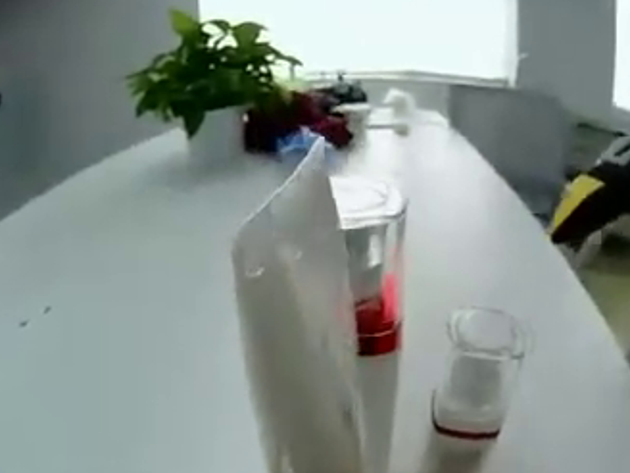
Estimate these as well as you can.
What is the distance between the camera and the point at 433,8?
188.8 cm

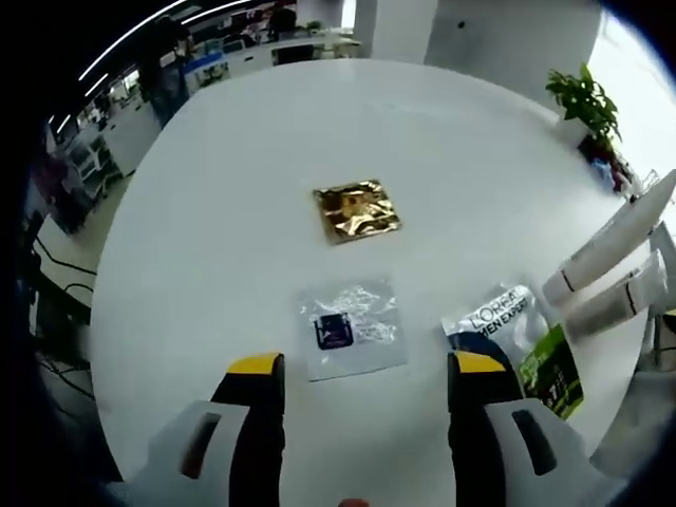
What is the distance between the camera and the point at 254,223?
17.4 cm

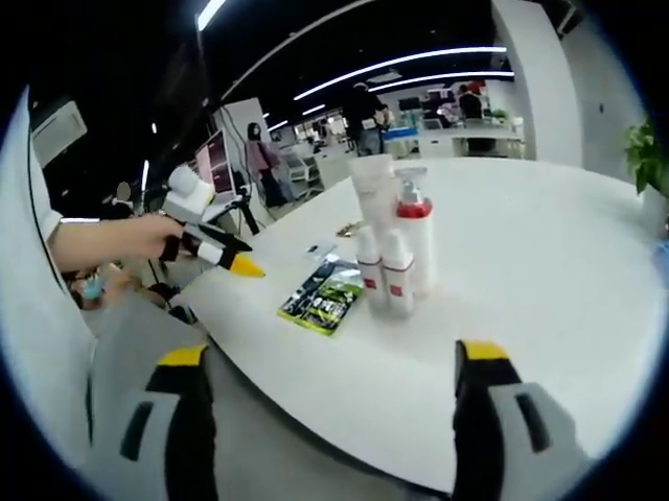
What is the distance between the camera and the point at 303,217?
70.1 cm

